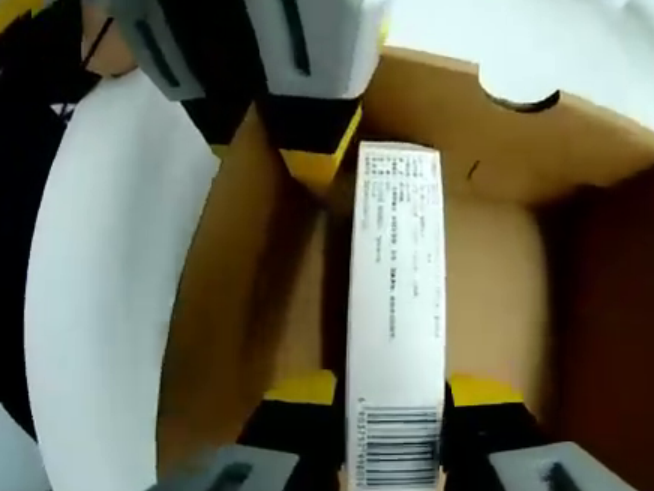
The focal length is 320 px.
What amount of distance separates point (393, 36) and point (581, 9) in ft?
0.941

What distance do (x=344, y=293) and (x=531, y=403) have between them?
0.119 meters

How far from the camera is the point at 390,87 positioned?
0.096 meters

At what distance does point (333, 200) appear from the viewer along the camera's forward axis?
0.169 m

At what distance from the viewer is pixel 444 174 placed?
143 millimetres

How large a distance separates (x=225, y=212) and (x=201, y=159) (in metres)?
0.124

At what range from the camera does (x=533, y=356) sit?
0.440ft

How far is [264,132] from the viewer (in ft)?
0.307

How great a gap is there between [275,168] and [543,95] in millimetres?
209

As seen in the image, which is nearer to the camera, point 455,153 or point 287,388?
point 287,388

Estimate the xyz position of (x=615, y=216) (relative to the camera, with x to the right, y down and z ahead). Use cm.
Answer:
(13.5, -1.2, 10.3)

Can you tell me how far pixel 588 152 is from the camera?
9.1 centimetres

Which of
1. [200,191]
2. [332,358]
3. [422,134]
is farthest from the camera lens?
[200,191]

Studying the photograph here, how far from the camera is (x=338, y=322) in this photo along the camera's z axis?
0.500 ft

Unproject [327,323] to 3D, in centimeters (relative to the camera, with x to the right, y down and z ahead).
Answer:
(0.0, 3.8, 15.3)

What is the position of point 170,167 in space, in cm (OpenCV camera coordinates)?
(-10.7, -5.0, 19.0)

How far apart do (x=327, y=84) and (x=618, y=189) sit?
14.1cm

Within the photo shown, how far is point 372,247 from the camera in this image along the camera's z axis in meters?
0.097

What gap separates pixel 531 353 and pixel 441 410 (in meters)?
0.091

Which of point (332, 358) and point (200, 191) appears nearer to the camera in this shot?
point (332, 358)

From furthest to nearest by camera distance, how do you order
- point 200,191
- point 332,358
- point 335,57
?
1. point 200,191
2. point 332,358
3. point 335,57

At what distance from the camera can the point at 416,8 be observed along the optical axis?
0.212m

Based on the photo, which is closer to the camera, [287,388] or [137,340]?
[287,388]
